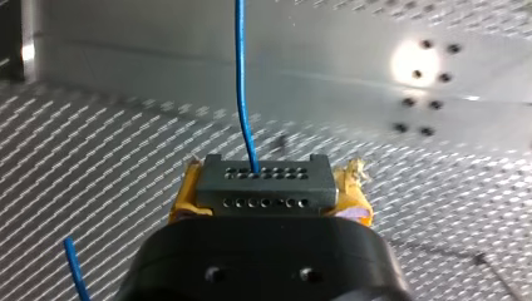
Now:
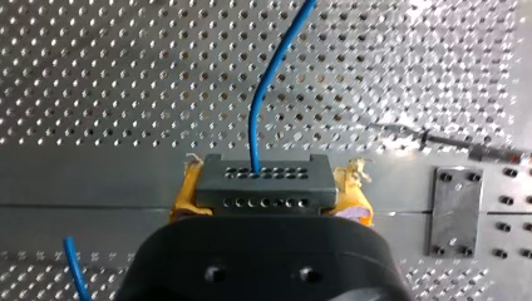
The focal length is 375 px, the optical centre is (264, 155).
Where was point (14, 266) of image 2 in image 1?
[137, 116]
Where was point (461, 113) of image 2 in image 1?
out of view
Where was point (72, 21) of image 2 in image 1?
out of view
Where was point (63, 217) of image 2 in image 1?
[192, 72]
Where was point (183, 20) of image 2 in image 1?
out of view
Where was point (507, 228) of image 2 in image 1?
out of view
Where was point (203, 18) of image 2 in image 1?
out of view
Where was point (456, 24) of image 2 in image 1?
out of view
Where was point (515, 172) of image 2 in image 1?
out of view
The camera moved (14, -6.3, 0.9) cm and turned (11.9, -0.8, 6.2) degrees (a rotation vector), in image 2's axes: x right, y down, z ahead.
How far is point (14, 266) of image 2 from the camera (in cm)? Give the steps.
In image 1: (137, 116)
Lens distortion: small
Without the rotation = (137, 116) rotated by (-11.9, 0.8, -6.2) degrees = (143, 208)
Shift in x = 143 - 14 = 129 px
Pixels from centre = 143 - 264 = -121 px
Depth = (focal length * move right - pixels from centre * move ahead) / shift = (375 * 14 - (-121) * 0.9) / 129 = (5250 - (-108.9)) / 129 = 5358.9 / 129 = 41.5 cm
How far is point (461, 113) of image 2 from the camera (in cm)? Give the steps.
In image 1: out of view, so can't triangulate
Depth by eye ~ 39.7 cm
